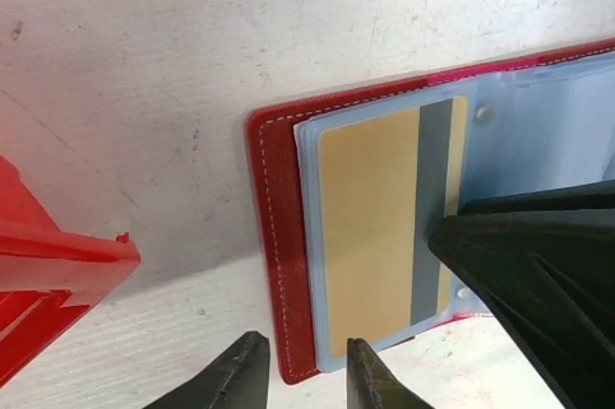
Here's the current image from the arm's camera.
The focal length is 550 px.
The Euclidean distance from the gripper fingertips to the gold card seen at [388, 156] is 6.6 centimetres.
Ignoring sideways offset, the card holder seen at [496, 134] is ahead of the fingertips along the tool axis by 7.7 centimetres.
